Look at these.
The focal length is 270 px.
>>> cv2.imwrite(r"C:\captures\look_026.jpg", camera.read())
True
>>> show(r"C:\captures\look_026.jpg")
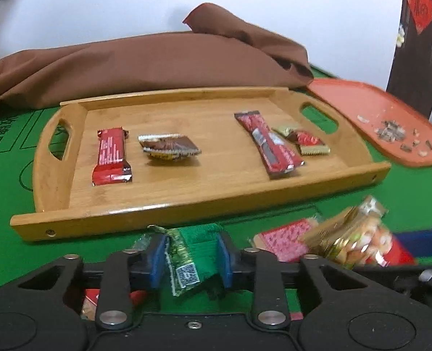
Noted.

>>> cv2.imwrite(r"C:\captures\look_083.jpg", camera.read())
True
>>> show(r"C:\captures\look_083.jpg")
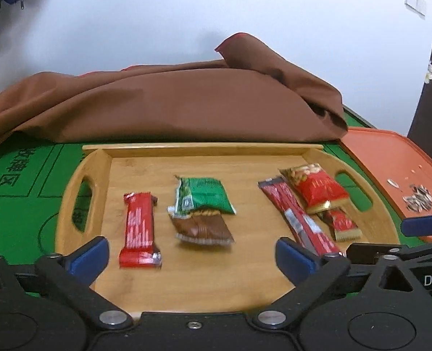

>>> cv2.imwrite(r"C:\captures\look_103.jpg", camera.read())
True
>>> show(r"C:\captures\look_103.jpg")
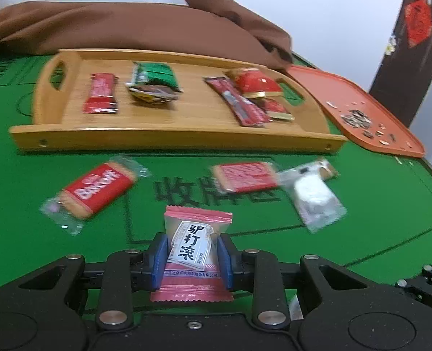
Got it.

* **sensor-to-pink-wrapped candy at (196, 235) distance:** 5.9 inches
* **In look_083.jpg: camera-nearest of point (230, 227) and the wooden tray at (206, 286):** the wooden tray at (206, 286)
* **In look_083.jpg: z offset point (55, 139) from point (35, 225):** 5.4 inches
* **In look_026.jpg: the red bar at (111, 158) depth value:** 9.6 inches
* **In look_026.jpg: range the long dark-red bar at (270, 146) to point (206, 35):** 17.2 inches
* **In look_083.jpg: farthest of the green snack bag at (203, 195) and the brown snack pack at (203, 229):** the green snack bag
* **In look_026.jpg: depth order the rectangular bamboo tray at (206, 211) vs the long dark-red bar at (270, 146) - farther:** the long dark-red bar
